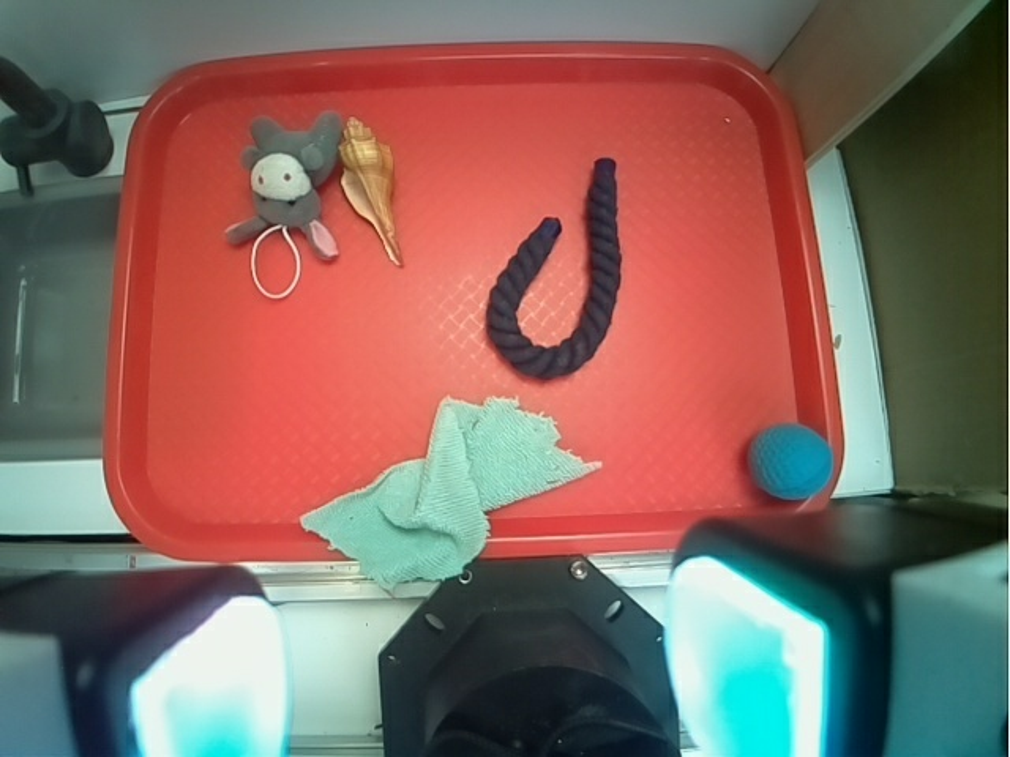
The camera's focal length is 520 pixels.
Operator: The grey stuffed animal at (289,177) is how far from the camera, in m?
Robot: about 0.273 m
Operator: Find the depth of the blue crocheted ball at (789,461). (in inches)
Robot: about 10.5 in
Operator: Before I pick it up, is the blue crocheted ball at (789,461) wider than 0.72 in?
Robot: yes
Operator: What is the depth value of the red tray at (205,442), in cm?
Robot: about 28.9 cm
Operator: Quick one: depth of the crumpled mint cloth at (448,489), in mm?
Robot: about 269 mm
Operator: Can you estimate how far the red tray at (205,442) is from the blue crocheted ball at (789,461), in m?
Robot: about 0.318 m
